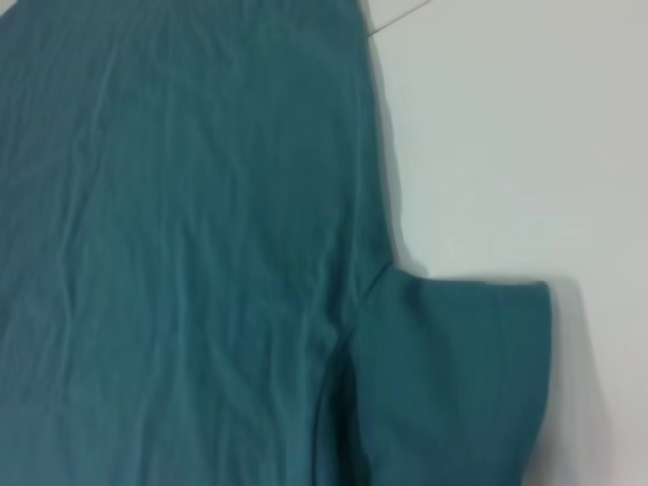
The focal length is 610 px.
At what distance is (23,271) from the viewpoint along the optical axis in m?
0.47

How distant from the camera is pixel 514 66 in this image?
0.31 meters

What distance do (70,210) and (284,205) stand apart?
20.5 centimetres

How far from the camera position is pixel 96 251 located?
43.4cm

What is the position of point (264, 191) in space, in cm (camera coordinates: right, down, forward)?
(-3.9, -3.2, 36.8)

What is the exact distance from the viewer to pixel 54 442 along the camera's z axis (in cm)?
38.7

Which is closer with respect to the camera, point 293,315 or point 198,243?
point 293,315

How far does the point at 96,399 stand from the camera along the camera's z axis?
0.38 meters

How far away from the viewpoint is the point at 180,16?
1.592ft

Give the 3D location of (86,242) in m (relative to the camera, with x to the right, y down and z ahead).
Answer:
(-0.175, -0.002, 0.444)

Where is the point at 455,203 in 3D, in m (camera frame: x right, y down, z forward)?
(0.061, -0.021, 0.301)

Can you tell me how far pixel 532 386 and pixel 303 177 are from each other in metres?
0.17

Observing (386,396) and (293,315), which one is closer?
(386,396)

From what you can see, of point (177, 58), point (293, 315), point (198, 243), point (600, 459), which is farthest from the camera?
point (177, 58)

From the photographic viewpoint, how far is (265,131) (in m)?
0.39

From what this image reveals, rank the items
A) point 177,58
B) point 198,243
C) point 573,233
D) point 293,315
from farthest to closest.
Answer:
point 177,58
point 198,243
point 293,315
point 573,233

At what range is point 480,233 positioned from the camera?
0.29 m

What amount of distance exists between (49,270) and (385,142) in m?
0.28

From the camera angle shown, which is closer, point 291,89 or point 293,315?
point 293,315

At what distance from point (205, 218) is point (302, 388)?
0.14m

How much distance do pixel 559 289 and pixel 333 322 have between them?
108 mm

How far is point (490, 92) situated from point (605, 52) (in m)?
0.05

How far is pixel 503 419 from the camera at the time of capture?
0.816 feet
